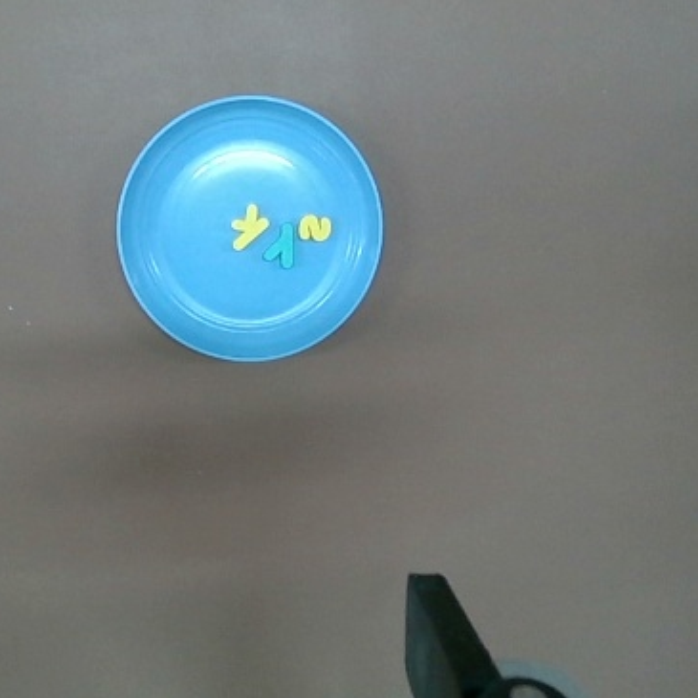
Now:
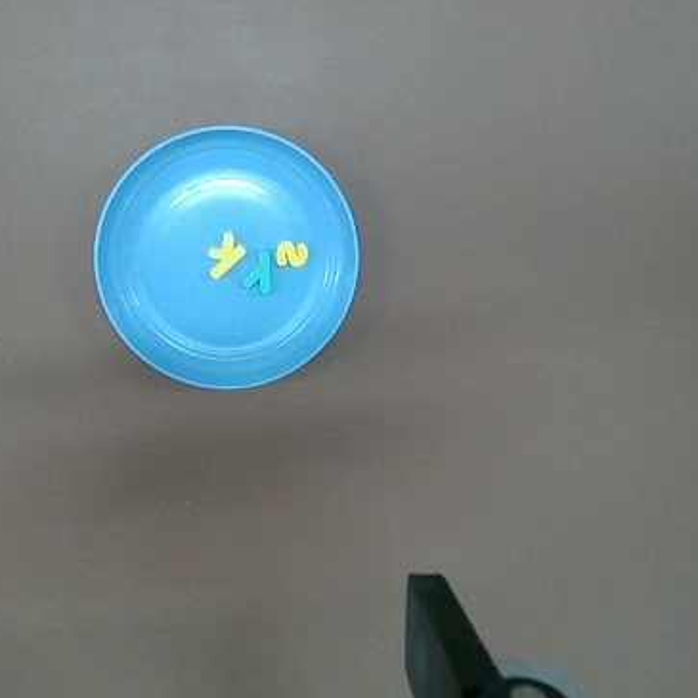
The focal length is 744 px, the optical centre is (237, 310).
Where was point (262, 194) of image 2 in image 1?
[287, 166]
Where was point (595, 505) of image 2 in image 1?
[605, 490]
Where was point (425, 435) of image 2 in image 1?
[440, 414]
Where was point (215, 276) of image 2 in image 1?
[237, 247]
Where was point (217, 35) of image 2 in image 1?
[248, 3]
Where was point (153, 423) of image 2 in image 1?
[169, 394]
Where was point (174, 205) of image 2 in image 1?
[199, 175]
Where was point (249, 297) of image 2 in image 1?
[271, 270]
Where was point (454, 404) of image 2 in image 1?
[470, 384]
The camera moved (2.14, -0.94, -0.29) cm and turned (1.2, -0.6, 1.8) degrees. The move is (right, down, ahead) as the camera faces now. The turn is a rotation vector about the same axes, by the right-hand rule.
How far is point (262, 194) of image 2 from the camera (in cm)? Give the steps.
Match in image 1: (287, 166)
Lens distortion: small
Without the rotation = (287, 166) rotated by (-1.2, 0.6, -1.8) degrees = (290, 180)
Shift in x = 290 - 262 = 28 px
Pixels from centre = 290 - 237 = 53 px
Depth = (focal length * move right - pixels from centre * move ahead) / shift = (744 * 2.14 - 53 * (-0.29)) / 28 = (1592.16 - (-15.37)) / 28 = 1607.53 / 28 = 57.4 cm
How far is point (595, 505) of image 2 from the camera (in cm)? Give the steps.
Match in image 1: (605, 490)
Lens distortion: small
Without the rotation = (605, 490) rotated by (-1.2, 0.6, -1.8) degrees = (622, 496)
Shift in x = 622 - 595 = 27 px
Pixels from centre = 622 - 237 = 385 px
Depth = (focal length * move right - pixels from centre * move ahead) / shift = (744 * 2.14 - 385 * (-0.29)) / 27 = (1592.16 - (-111.65)) / 27 = 1703.81 / 27 = 63.1 cm
